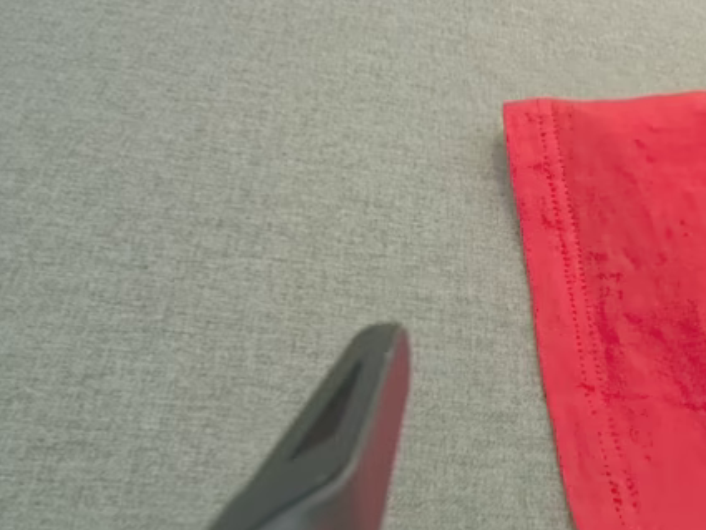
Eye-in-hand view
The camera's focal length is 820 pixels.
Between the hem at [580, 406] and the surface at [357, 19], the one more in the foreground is the hem at [580, 406].
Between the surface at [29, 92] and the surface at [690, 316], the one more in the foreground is the surface at [690, 316].
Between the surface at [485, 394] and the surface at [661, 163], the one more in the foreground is the surface at [485, 394].
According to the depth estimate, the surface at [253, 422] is 21.2 cm from the camera.
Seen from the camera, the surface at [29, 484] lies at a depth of 20.1 cm.
